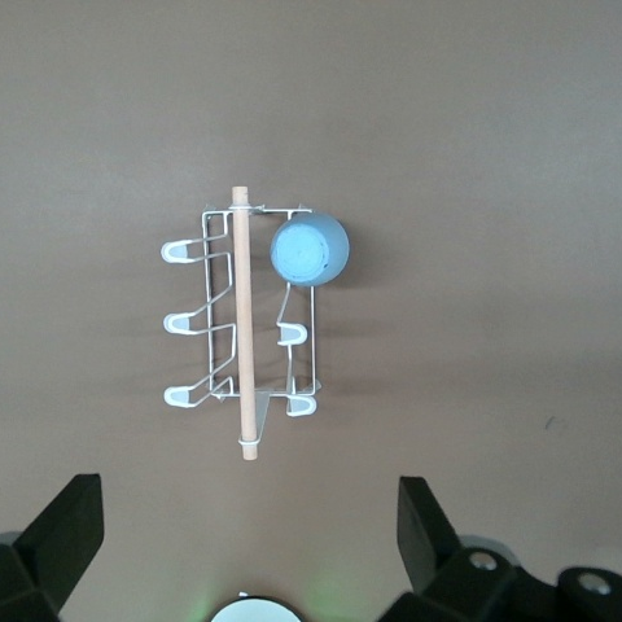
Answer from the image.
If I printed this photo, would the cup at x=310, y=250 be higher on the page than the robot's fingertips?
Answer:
yes
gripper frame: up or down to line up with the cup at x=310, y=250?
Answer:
up
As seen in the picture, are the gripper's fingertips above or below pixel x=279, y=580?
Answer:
above
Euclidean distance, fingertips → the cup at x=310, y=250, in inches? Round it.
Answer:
roughly 12in
